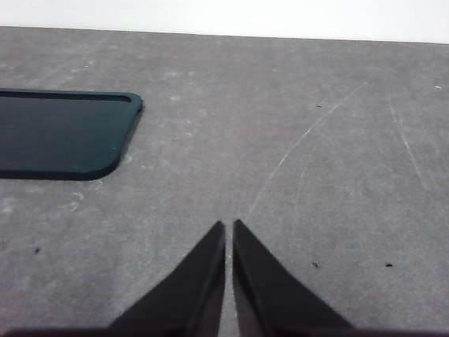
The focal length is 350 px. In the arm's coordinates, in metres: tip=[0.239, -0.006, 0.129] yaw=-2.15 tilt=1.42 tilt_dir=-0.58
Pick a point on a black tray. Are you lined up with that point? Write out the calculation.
Black tray: at (41, 133)
Where the gripper would land, going straight down: below the image
Gap right in the image ≈ -0.197 m
Gap up in the image ≈ 0.241 m
Image right, in the arm's axes = (cos(yaw), sin(yaw)) = (cos(-2.15), sin(-2.15)) = (-0.547, -0.837)
Image up, in the arm's axes = (-sin(yaw), cos(yaw)) = (0.837, -0.547)
Move = gap right × image right + gap up × image up = -0.197 × (-0.547, -0.837) + 0.241 × (0.837, -0.547) = (0.309, 0.033) m
Goal = tip + move = (0.239, -0.006) + (0.309, 0.033) = (0.548, 0.027) m
Distance to move = √(0.309² + 0.033²) = 0.311 m
Lined up (within 0.02 m)? 0.311 ≥ 0.02, so no
